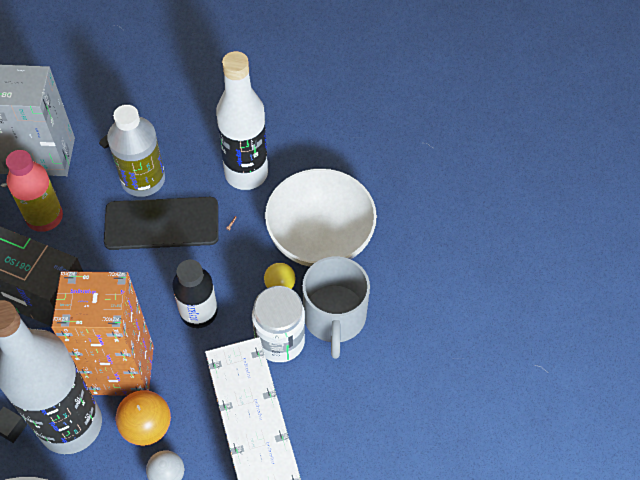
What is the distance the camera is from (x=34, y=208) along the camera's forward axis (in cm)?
121.6

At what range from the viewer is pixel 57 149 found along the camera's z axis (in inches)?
49.50

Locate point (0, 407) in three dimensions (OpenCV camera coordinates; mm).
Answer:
(-383, 201, 1145)

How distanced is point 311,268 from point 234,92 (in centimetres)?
23.1

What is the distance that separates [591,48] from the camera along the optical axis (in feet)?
4.710

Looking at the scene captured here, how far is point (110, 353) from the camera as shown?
1.041 metres

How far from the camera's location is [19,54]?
141.6 cm

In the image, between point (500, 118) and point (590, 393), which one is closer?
point (590, 393)

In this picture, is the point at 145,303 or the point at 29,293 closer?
the point at 29,293

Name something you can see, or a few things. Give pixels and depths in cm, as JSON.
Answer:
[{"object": "jar", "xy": [279, 323], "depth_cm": 109.8}]

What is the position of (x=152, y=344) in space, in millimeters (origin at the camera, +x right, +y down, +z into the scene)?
(-207, 129, 1177)

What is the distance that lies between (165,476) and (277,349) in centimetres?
19.5

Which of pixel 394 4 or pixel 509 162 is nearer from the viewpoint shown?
pixel 509 162

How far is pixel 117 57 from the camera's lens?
4.644 ft

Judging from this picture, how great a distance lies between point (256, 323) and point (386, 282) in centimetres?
20.4

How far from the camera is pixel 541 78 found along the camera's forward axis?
1.406 metres

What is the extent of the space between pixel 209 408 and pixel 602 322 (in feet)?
1.657

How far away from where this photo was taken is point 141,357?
110.3cm
